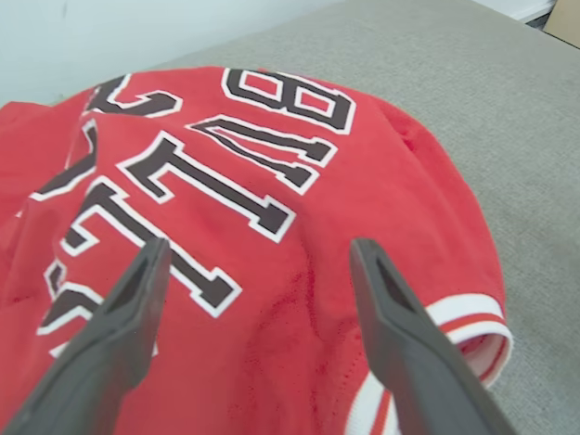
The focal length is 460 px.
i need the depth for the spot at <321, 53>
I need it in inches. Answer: The spot at <321, 53> sits about 16.5 inches away.
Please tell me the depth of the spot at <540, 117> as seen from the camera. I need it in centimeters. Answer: Close to 37.1 centimeters.
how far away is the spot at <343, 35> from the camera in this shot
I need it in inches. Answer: Approximately 17.7 inches.
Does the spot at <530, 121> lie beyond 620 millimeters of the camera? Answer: no
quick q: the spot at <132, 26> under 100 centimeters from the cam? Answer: yes
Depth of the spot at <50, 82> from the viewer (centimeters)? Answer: The camera is 43.5 centimeters from the spot at <50, 82>.
